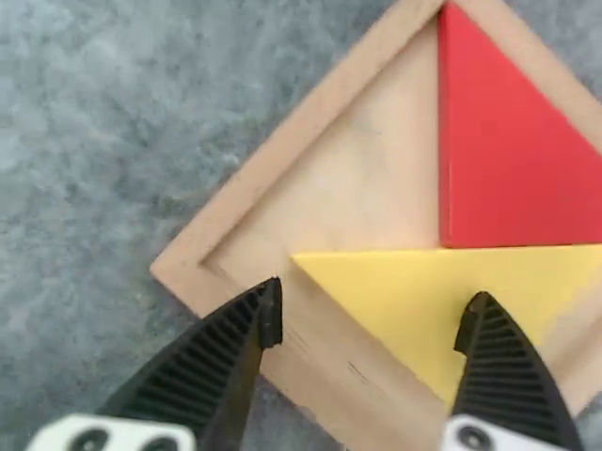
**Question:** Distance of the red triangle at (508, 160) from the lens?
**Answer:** In this image, the depth of the red triangle at (508, 160) is roughly 12.6 centimeters.

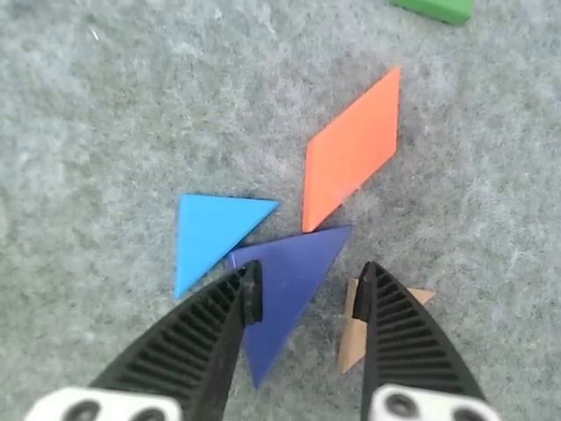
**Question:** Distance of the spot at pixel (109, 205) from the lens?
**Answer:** In this image, the depth of the spot at pixel (109, 205) is roughly 13.4 centimeters.

